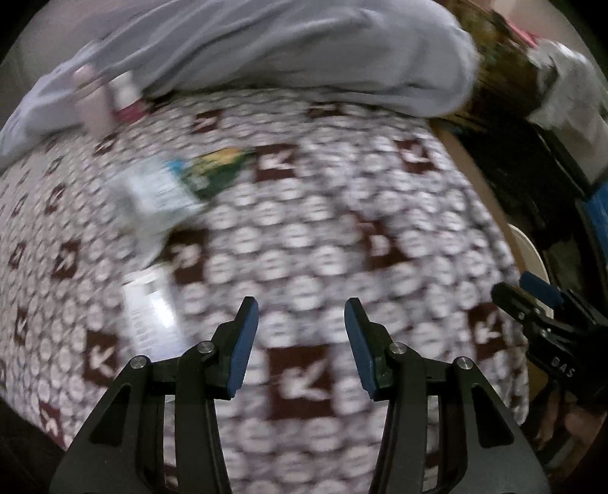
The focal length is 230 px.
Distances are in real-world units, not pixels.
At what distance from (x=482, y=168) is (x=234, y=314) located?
1.352 meters

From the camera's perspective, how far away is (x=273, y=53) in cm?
23.2

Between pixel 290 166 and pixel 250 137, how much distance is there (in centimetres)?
7.8

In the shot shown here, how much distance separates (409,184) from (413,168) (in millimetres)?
29

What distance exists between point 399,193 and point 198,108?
33.4 centimetres

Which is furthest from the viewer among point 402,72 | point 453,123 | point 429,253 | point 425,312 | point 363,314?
point 453,123

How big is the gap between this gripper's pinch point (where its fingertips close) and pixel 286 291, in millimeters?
55

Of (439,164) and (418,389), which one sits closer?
(418,389)

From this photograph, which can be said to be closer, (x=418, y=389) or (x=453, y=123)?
(x=418, y=389)

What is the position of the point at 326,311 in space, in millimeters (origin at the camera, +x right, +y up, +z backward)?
(20, -48, -175)

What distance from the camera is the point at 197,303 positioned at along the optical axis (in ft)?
0.593

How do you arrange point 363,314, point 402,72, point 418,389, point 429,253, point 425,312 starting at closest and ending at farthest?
point 418,389, point 363,314, point 425,312, point 429,253, point 402,72

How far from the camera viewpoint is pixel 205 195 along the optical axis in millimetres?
226

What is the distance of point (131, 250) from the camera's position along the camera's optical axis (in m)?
0.202

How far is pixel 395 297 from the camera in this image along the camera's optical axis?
0.174 m

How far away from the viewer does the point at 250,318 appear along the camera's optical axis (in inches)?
4.13

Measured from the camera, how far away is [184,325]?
0.170 metres

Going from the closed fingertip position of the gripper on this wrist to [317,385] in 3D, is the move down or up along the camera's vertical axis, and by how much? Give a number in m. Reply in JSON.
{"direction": "down", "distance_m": 0.063}

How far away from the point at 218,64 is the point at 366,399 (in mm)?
427

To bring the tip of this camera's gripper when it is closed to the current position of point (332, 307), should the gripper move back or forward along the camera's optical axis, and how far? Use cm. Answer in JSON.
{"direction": "forward", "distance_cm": 4.6}

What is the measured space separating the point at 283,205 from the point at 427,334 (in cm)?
17.5

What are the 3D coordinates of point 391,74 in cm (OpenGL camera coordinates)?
(11.7, 22.5, -22.5)

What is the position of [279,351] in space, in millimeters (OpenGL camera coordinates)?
(-15, -76, -161)

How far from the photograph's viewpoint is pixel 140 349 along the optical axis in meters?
0.139

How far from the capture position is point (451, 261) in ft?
0.621

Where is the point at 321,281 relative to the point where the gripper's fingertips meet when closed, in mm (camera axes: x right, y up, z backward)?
(17, 8, -58)

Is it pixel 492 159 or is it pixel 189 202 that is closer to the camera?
pixel 189 202
